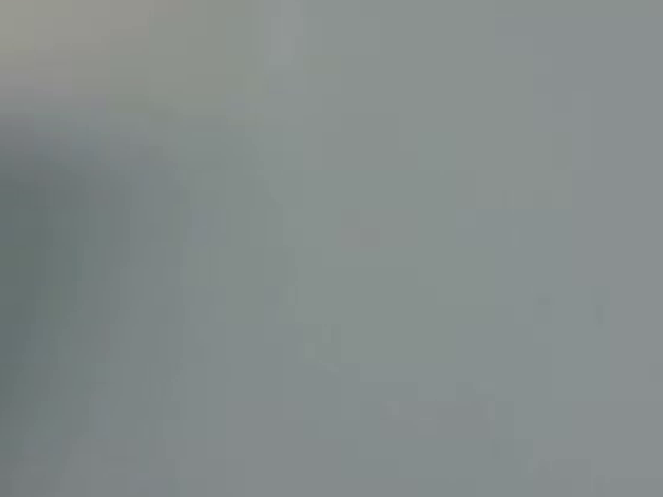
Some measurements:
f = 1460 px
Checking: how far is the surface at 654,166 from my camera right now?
553 millimetres
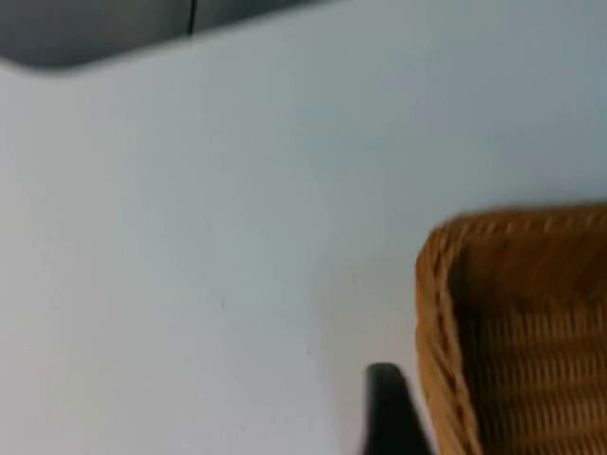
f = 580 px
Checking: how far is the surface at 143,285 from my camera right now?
275 millimetres
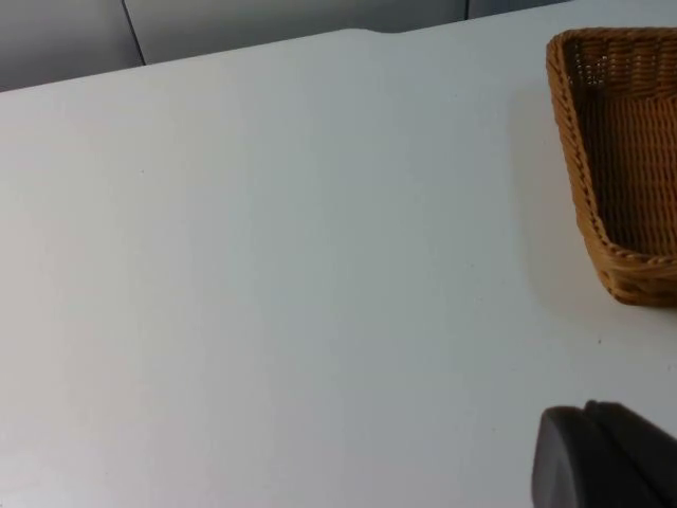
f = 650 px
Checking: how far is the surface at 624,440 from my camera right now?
103 millimetres
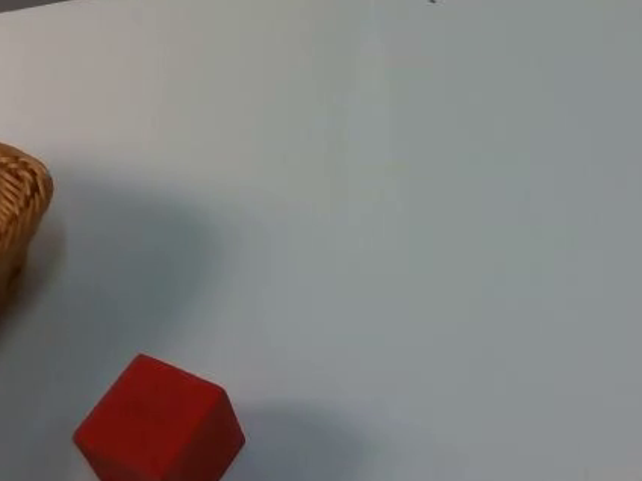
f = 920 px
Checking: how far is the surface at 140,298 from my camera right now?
516 millimetres
